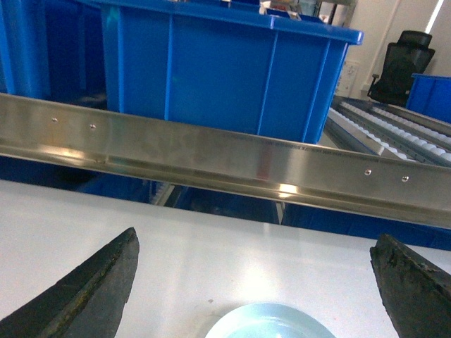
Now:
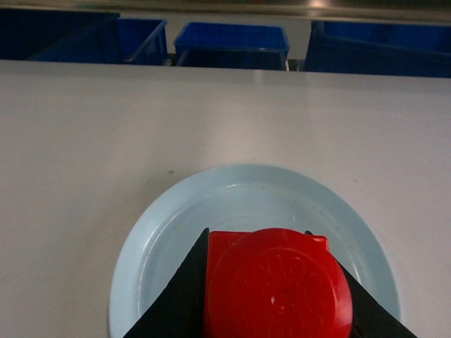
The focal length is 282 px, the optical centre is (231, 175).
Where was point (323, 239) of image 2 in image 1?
out of view
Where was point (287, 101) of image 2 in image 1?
[287, 250]
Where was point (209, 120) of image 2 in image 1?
[234, 261]
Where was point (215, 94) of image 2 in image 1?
[237, 239]
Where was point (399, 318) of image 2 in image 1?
out of view
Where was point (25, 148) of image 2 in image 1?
hidden
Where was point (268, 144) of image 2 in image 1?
[276, 284]
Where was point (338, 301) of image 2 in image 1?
on the gripper
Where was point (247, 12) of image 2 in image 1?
[267, 196]
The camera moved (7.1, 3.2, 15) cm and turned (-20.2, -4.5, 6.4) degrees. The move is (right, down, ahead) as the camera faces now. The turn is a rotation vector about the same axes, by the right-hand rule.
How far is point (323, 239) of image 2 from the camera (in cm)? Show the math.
In image 1: out of view, so can't triangulate
Depth by eye ≈ 7.5 cm
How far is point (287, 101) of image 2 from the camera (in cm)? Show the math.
In image 1: (287, 250)
Lens distortion: small
Corrected for the turn = (287, 250) rotated by (20.2, 4.5, -6.4) degrees = (311, 142)
Shift in y = 142 − 101 = 41 px
Pixels from centre = 142 − 175 = -33 px
Depth = (focal length × move down − pixels from centre × move ahead) ÷ shift = (282 × 3.2 − (-33) × 15) ÷ 41 = (902.4 − (-495)) ÷ 41 = 1397.4 ÷ 41 = 34.1 cm
